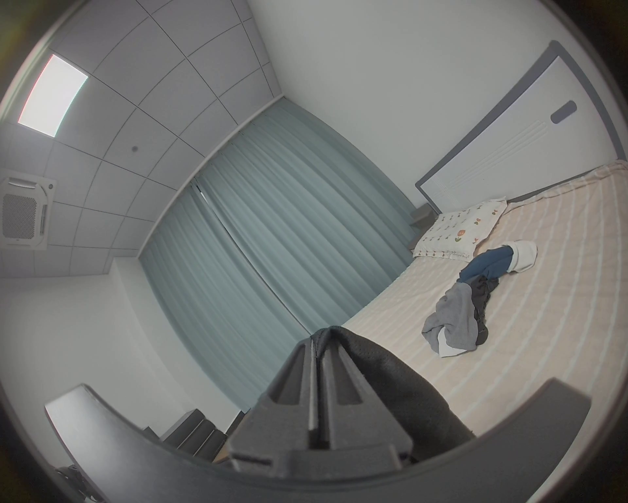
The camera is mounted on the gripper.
- which farther the spot at (349, 133) or the spot at (192, 319): the spot at (192, 319)
- the spot at (443, 344) camera depth: 0.40 m
- range to the spot at (328, 190): 1.68 m
- measured depth of the spot at (432, 166): 0.98 m
- the spot at (432, 166) to the spot at (443, 344) straight line: 1.16 m
- range the spot at (307, 312) to the spot at (192, 319): 1.55 m
- Distance (the spot at (349, 133), the spot at (328, 190)): 0.66 m
